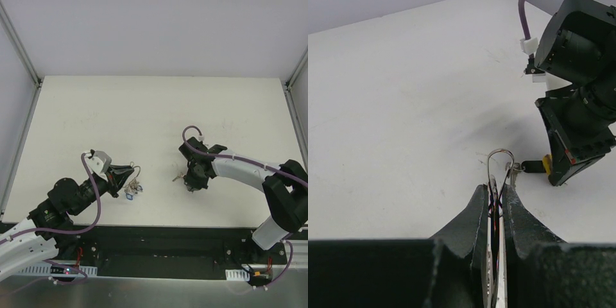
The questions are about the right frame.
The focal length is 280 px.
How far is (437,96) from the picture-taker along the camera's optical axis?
20.39 inches

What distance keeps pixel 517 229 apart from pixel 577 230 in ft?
1.052

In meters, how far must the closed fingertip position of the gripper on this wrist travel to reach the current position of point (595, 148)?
0.223

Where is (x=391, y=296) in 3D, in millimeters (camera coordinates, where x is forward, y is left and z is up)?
(31, 7, -15)

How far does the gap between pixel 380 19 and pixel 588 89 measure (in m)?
0.565

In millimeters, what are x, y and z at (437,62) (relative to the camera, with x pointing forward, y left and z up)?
(584, 49, 189)

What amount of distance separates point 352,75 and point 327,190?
0.247 metres

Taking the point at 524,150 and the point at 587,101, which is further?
the point at 524,150

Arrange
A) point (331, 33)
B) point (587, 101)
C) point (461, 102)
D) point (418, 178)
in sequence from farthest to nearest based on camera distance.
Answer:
point (331, 33) → point (461, 102) → point (418, 178) → point (587, 101)

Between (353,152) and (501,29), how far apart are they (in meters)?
0.471

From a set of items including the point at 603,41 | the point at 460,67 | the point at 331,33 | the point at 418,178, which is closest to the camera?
the point at 603,41

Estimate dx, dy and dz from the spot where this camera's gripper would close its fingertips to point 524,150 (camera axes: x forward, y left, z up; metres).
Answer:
(0.297, -0.082, 0.025)

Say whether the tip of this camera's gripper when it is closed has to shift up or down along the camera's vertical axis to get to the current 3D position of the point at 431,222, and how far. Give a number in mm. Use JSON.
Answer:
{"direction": "down", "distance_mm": 68}

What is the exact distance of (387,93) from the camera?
517 mm

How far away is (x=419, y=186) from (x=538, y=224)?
0.323 meters

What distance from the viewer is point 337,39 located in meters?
0.618

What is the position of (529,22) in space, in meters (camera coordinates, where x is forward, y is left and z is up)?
(0.721, -0.180, 0.350)

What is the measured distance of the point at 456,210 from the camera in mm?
377

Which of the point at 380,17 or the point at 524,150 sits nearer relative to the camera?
the point at 524,150

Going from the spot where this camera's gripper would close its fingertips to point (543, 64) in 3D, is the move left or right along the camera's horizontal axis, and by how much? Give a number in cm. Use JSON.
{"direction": "right", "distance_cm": 6.1}

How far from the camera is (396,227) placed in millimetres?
362

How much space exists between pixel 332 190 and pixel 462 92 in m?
0.273

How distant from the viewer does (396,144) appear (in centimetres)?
44.5

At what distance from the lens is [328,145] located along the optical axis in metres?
0.441

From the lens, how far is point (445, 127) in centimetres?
47.1

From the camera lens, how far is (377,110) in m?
0.490
